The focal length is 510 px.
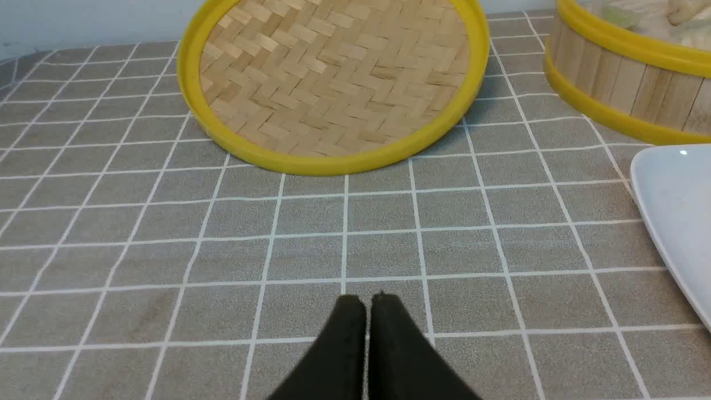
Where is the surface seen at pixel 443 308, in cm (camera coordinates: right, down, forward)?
(4.9, 6.0, 28.3)

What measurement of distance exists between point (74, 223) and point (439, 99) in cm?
28.7

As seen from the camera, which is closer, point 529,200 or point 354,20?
point 529,200

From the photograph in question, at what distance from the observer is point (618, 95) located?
383 millimetres

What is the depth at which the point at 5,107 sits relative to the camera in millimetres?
505

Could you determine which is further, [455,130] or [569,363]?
[455,130]

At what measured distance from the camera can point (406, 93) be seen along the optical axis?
16.86 inches

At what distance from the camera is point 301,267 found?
1.027 feet

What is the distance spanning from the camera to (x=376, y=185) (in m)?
0.367

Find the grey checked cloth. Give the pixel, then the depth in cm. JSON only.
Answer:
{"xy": [388, 232], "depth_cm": 33.2}

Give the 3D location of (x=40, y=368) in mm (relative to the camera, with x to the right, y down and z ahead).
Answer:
(-168, 90, 272)

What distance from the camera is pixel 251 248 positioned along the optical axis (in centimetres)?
32.9

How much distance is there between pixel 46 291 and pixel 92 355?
6.6 cm

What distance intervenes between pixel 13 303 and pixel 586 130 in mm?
413

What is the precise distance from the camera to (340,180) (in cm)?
37.6

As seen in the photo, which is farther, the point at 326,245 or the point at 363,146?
the point at 363,146

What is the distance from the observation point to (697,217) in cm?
31.5

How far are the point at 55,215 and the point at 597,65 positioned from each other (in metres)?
0.416

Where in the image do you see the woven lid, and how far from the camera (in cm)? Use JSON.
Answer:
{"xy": [332, 80], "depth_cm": 45.2}
